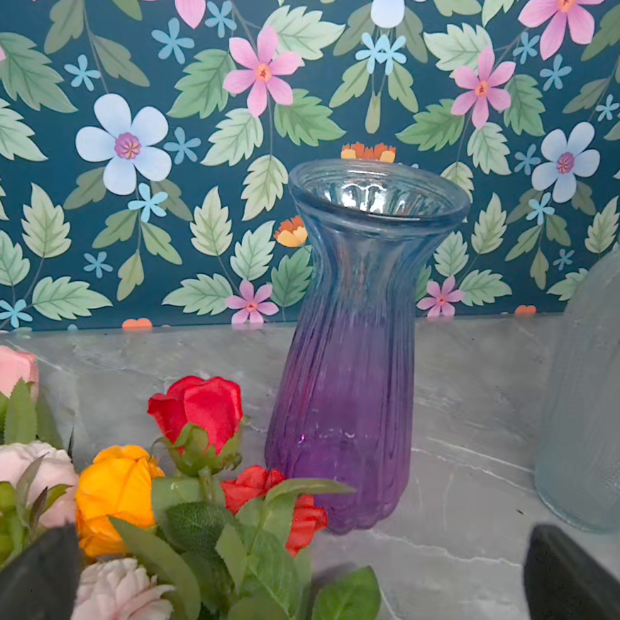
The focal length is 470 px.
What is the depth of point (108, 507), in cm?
28.0
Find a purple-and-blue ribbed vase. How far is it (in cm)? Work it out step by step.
Position in the image: (353, 369)
Edges: (347, 533), (382, 163)
Apparent size = sqrt((382 - 347)**2 + (533 - 163)**2) = 372 px
Real size ~ 22.6 cm
Depth = focal length * real size / apparent size = 470 * 22.6 / 372 = 28.6 cm
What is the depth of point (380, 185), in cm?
29.0
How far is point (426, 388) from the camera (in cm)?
47.0
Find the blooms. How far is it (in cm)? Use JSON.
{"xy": [111, 492], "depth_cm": 28.4}
